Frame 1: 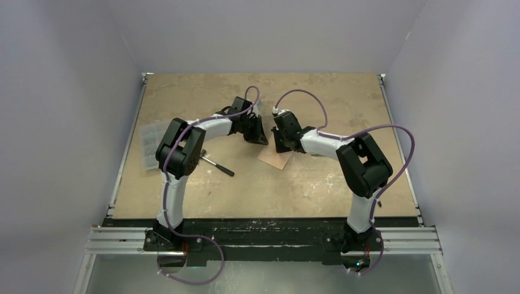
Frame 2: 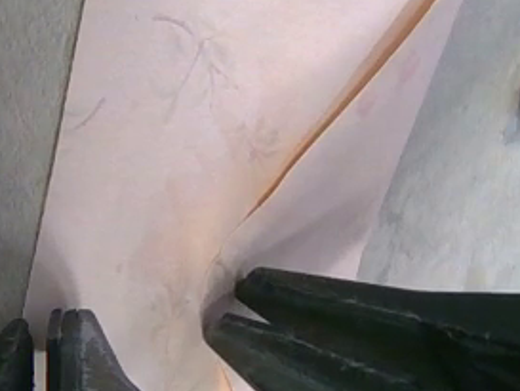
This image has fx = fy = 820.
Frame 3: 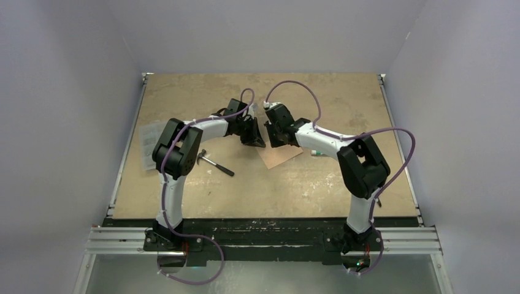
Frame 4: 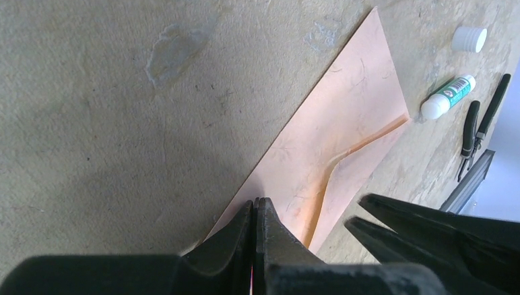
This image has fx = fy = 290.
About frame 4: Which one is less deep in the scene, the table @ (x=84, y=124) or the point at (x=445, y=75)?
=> The table @ (x=84, y=124).
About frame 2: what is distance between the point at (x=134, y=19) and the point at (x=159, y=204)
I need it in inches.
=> 1.5 in.
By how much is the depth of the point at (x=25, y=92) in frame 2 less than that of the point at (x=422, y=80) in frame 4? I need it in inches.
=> 4.3 in.
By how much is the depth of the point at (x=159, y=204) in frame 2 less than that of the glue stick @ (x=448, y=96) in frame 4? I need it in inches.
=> 3.5 in.
